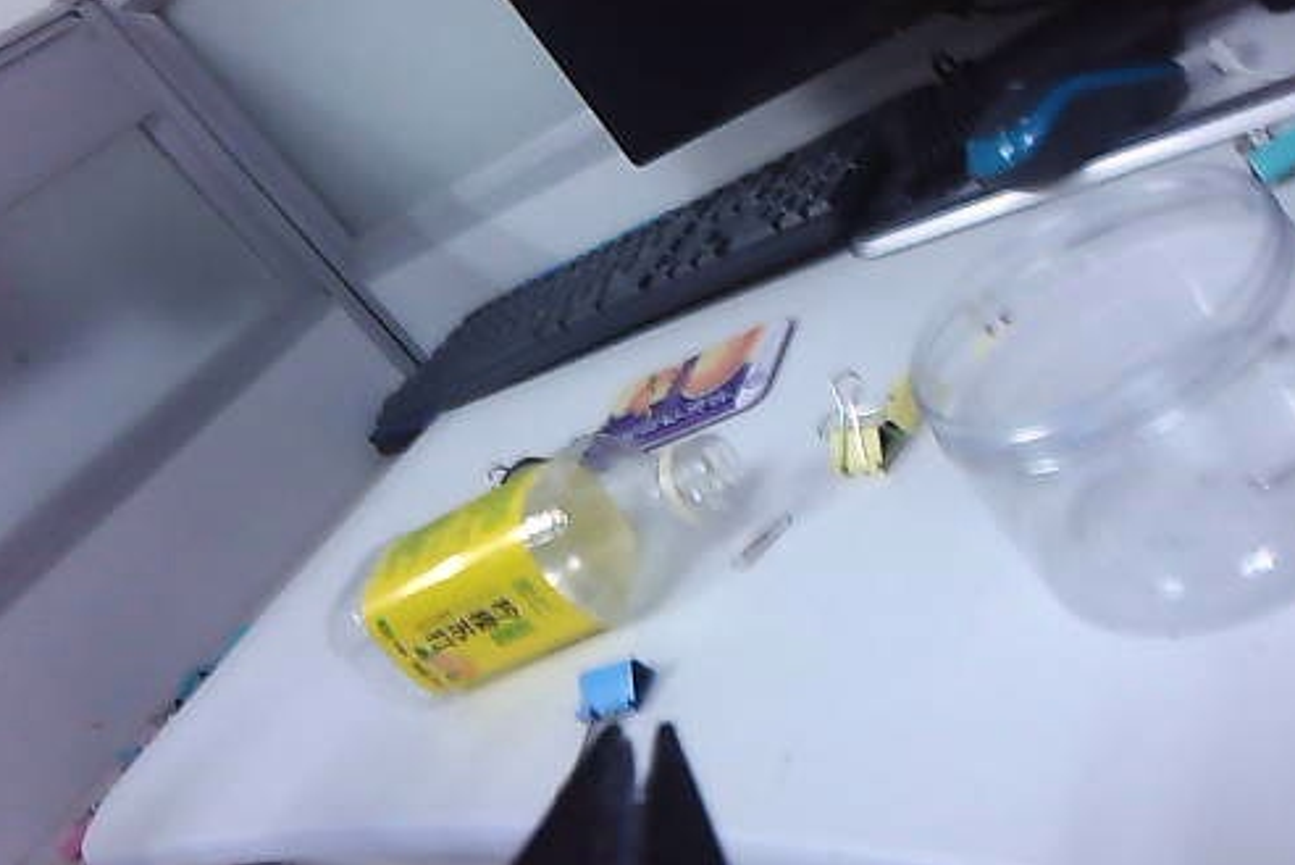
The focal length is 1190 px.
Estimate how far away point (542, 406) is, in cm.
70.3
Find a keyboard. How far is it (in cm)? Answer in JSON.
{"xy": [636, 280], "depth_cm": 70.8}
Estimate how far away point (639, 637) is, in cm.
42.5
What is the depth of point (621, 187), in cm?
83.7
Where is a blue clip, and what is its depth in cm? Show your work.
Position in the image: (610, 690)
Endpoints: (578, 700), (656, 677)
Apparent size = √((656 − 578)² + (700 − 677)²) = 81 px
True size ≈ 2.7 cm
Distance = focal length × true size / apparent size = 1190 × 2.7 / 81 = 39.7 cm
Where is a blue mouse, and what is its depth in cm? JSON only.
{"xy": [1070, 106], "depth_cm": 48.6}
